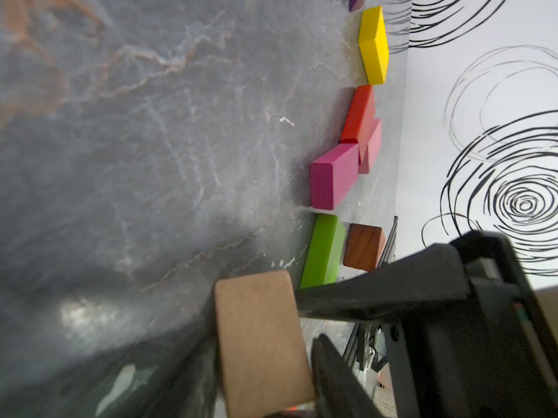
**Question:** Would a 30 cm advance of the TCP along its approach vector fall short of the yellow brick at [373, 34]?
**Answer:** No

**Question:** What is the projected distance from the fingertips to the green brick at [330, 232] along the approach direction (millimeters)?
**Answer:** 79 mm

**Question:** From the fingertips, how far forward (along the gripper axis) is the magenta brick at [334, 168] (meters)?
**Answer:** 0.084 m

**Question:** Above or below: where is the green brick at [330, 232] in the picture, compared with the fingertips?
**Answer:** Above

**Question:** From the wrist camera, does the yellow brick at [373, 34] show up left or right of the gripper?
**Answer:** Right

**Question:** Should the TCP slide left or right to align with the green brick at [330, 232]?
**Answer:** Right

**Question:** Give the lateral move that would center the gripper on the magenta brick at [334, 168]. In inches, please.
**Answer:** Right by 1.7 in

